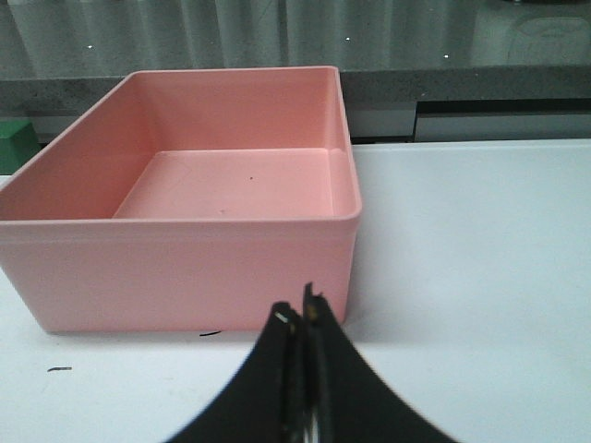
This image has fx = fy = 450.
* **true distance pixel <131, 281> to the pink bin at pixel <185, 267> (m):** 0.039
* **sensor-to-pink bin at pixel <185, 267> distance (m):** 0.286
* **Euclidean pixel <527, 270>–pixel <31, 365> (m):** 0.375
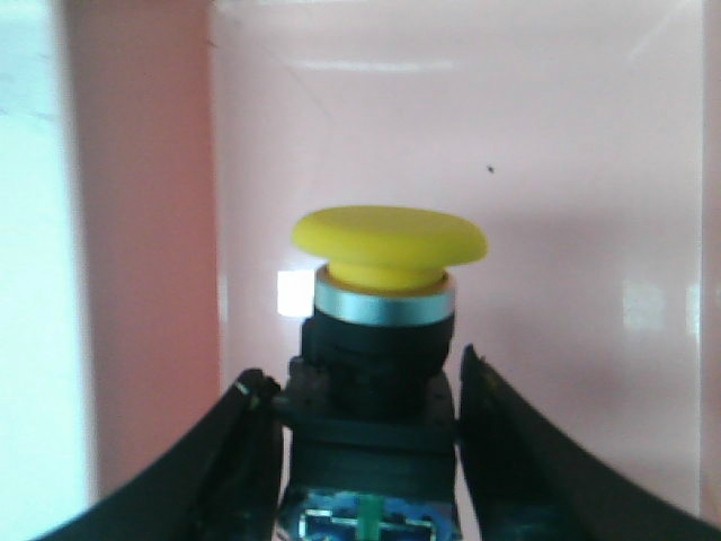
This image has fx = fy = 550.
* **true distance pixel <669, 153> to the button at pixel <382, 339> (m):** 0.204
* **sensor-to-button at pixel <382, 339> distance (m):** 0.098
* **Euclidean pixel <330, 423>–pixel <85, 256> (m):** 0.109
